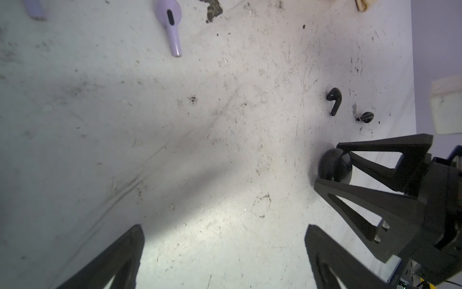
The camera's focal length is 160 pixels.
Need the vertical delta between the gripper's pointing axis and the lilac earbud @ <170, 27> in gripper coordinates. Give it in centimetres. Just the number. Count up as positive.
10.2

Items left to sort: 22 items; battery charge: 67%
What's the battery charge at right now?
The battery charge is at 67%.

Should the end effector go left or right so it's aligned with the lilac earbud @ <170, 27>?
left

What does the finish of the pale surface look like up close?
Scuffed, with dark specks and smudges

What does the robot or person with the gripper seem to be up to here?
Picking up or sorting small items

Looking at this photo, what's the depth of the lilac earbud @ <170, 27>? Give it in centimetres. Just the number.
10.1

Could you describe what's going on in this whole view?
A worn, whitish surface fills most of the view, with a few small black and lilac items scattered near its edges. A black gripper with several fingers reaches in from the right around a dark round object, and two more dark finger tips show at the bottom edge.

